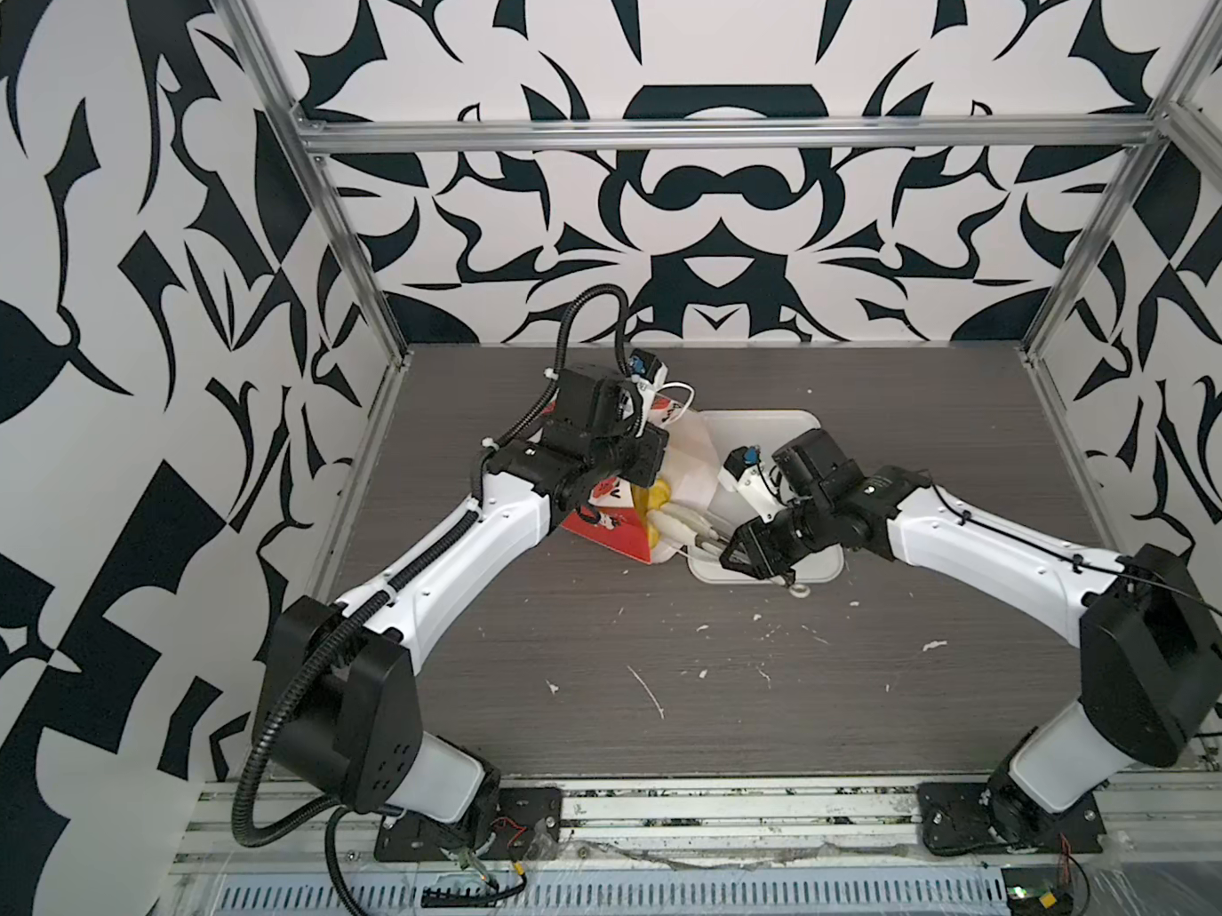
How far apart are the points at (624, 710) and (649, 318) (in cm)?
67.5
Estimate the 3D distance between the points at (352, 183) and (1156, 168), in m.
1.19
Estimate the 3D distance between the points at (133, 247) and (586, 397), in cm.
49.5
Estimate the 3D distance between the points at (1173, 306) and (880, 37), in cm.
54.2
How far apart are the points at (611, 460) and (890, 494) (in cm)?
28.0
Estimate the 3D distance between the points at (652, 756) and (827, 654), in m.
0.26
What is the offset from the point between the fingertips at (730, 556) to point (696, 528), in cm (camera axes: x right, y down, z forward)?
-4.3, -3.0, 3.4
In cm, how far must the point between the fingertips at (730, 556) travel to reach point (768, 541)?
10.3
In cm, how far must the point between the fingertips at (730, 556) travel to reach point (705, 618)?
11.9
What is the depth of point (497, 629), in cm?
89.9
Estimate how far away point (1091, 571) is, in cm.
48.7
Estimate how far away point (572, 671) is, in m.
0.86
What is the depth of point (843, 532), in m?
0.64
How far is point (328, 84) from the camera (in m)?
0.91
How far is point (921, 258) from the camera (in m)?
1.15
